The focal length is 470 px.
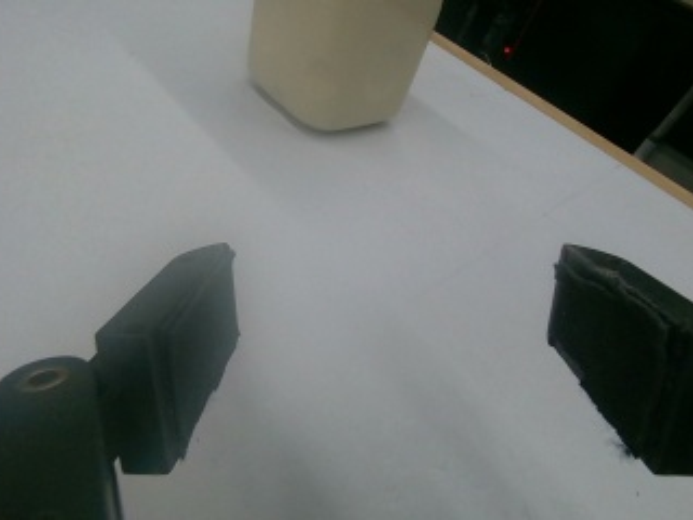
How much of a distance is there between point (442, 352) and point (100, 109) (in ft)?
0.65

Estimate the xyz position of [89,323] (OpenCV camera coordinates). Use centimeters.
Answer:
(-8.1, 2.0, 15.0)

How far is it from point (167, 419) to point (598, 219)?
0.983 feet

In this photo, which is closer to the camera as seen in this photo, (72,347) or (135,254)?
(72,347)

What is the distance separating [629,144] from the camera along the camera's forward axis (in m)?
1.46

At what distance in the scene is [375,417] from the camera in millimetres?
154

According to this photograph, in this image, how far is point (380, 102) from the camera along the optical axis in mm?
273

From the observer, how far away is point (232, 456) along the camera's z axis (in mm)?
133

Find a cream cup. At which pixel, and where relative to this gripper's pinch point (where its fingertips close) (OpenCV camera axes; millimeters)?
(338, 55), offset (-15, -108, 121)

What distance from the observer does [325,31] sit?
8.95 inches

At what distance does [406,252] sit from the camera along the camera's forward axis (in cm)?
21.9

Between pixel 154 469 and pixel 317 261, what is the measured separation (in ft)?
0.44

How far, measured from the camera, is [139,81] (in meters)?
0.26

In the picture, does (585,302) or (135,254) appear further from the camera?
(135,254)

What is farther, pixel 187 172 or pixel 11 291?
pixel 187 172

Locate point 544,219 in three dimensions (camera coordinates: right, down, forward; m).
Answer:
(0.118, -0.024, 0.278)

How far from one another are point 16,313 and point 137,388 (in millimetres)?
107

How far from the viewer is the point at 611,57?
140.8 cm
